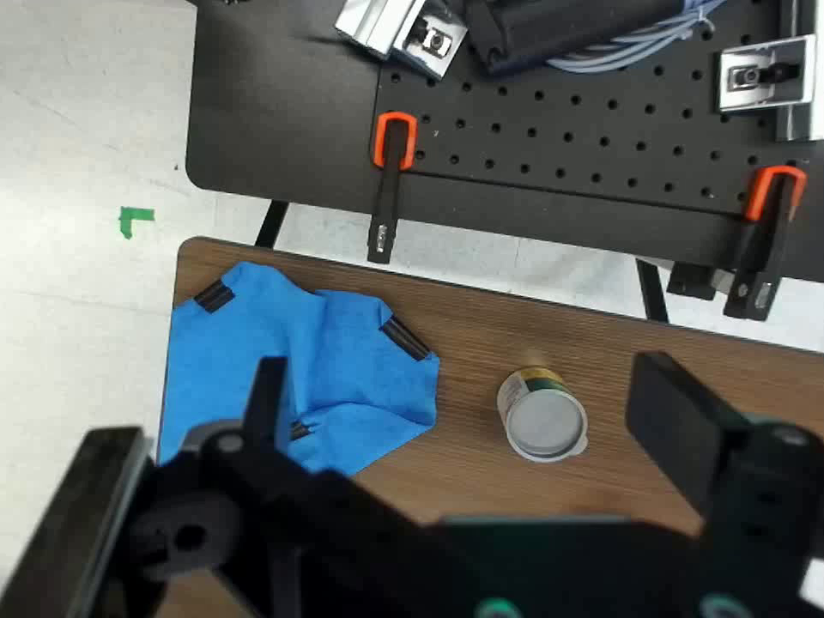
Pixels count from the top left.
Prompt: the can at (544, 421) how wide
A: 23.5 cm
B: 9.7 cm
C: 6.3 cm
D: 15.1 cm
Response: C

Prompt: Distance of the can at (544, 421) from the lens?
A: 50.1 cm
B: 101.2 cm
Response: A

